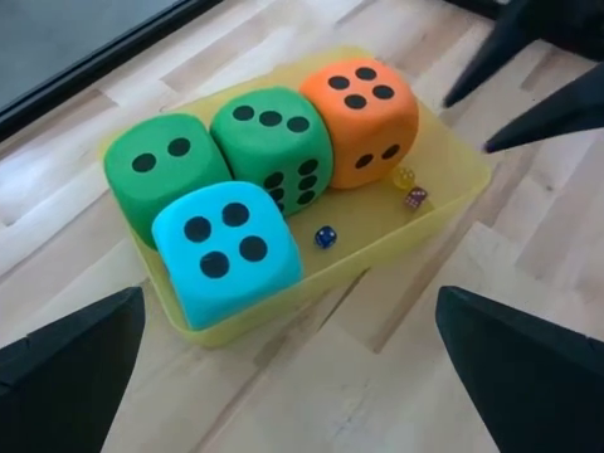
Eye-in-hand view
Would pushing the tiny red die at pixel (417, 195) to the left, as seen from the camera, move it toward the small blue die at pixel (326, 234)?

Yes

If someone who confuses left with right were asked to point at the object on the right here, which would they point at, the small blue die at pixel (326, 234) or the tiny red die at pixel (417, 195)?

The small blue die

